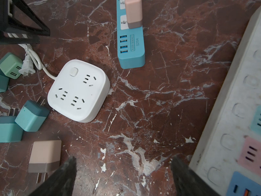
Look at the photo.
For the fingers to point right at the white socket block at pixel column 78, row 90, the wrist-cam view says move up.
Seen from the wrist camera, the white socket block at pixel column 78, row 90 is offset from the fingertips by 7.5 cm left.
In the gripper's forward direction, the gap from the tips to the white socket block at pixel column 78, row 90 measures 12.2 cm.
